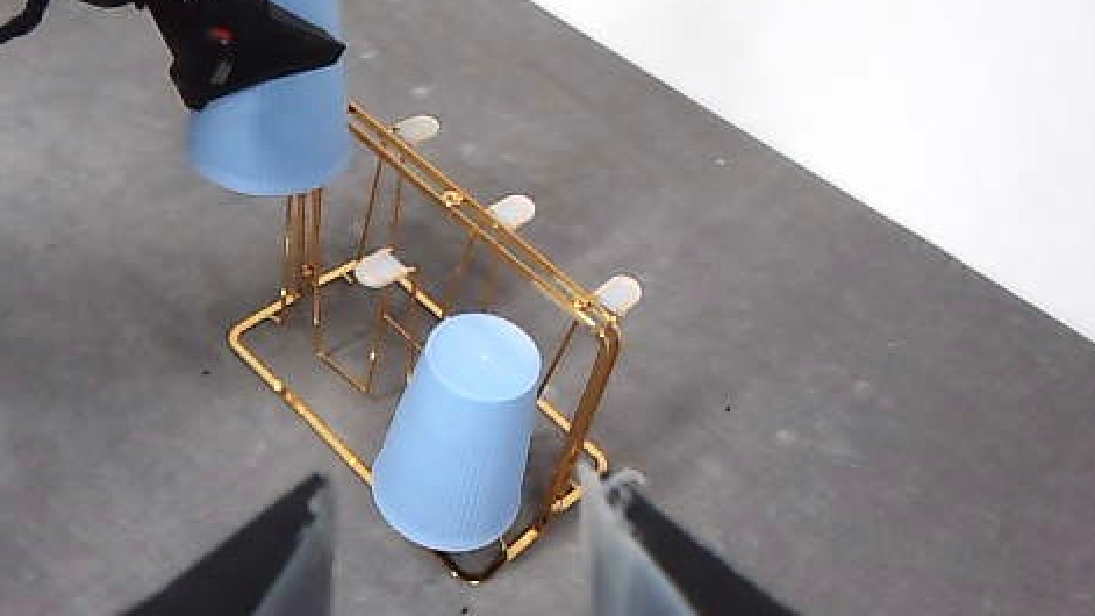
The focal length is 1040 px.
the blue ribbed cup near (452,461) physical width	6.7 cm.
